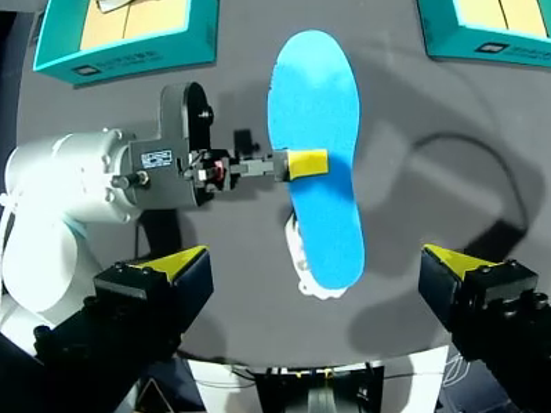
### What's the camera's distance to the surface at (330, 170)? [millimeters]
267 mm

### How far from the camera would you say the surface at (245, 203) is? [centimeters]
51.4 cm

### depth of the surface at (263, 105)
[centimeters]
48.3 cm

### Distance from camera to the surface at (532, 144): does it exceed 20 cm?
yes

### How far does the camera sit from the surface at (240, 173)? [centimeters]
24.9 cm

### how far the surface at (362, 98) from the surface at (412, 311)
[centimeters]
42.2 cm

